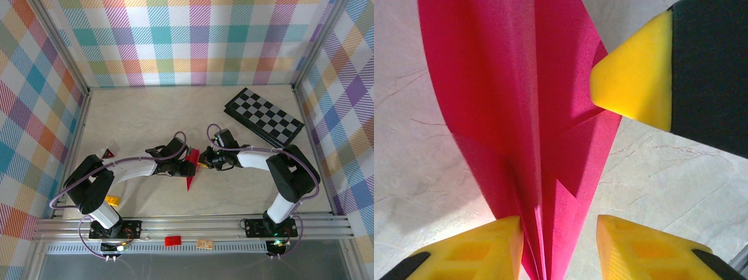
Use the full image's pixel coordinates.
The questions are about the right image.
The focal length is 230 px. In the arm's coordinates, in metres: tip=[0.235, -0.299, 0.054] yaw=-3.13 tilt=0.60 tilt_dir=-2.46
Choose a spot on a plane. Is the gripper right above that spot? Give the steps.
Plane: at (520, 105)
Spot straight below the gripper: (539, 210)
Gap right in the image ~ -0.007 m
Gap up in the image ~ 0.050 m
Image right, in the arm's axes = (cos(yaw), sin(yaw)) = (cos(-3.13), sin(-3.13)) = (-1.000, -0.012)
Image up, in the arm's axes = (-sin(yaw), cos(yaw)) = (0.012, -1.000)
Move = gap right * image right + gap up * image up = -0.007 * (-1.000, -0.012) + 0.050 * (0.012, -1.000) = (0.008, -0.050) m
New position = tip + move = (0.235, -0.299) + (0.008, -0.050) = (0.243, -0.349) m
Length of the move = sqrt(0.008**2 + (-0.050)**2) = 0.051 m
Lined up (within 0.02 m)? 0.051 >= 0.02, so no
